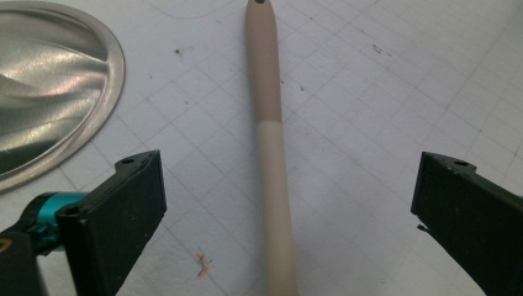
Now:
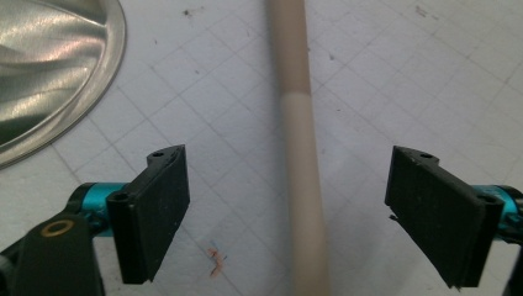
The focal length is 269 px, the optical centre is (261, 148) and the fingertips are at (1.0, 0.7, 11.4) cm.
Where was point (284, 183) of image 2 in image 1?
[261, 196]
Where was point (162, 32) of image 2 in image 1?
[156, 69]
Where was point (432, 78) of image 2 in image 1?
[386, 105]
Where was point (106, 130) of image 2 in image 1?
[108, 153]
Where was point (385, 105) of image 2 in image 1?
[347, 128]
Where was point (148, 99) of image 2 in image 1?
[144, 126]
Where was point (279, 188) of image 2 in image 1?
[256, 200]
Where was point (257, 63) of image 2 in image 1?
[238, 94]
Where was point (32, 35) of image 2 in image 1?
[45, 72]
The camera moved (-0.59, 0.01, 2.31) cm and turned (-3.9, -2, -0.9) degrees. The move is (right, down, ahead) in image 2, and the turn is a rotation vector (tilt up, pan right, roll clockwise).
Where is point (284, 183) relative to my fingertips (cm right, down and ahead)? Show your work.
In image 1: (261, 196)
Lens distortion: small
Without the rotation = (261, 196) rotated by (3.9, 2, 0.9) degrees = (270, 177)
Parallax in x = 270 - 284 = -14 px
Pixels from centre = 270 - 261 = 9 px
Depth = (focal length * move right - pixels from centre * move ahead) / parallax = (269 * (-0.59) - 9 * 2.31) / (-14) = (-158.71 - 20.79) / (-14) = -179.5 / (-14) = 12.8 cm
Right of the camera = (x - centre x) * depth / focal length = (284 - 261) * 12.8 / 269 = 1.1 cm
Down from the camera = (y - centre y) * depth / focal length = (183 - 148) * 12.8 / 269 = 1.7 cm
From the fingertips = (right, down, depth) - fingertips = (1.1, 1.7, 12.8) - (1.0, 0.7, 11.4) = (0.1, 1.0, 1.4) cm
Would closing now pinch that exact spot? maybe
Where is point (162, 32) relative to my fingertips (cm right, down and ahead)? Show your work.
In image 1: (156, 69)
Lens distortion: small
Without the rotation = (156, 69) rotated by (3.9, 2, 0.9) degrees = (166, 48)
Parallax in y = 48 - 32 = 16 px
Pixels from centre = 48 - 148 = -100 px
Depth = (focal length * move down - pixels from centre * move ahead) / parallax = (269 * 0.01 - (-100) * 2.31) / 16 = (2.69 - (-231)) / 16 = 233.69 / 16 = 14.6 cm
Right of the camera = (x - centre x) * depth / focal length = (162 - 261) * 14.6 / 269 = -5.4 cm
Down from the camera = (y - centre y) * depth / focal length = (32 - 148) * 14.6 / 269 = -6.3 cm
From the fingertips = (right, down, depth) - fingertips = (-5.4, -6.3, 14.6) - (1.0, 0.7, 11.4) = (-6.4, -7.0, 3.2) cm
Would closing now pinch that exact spot? no
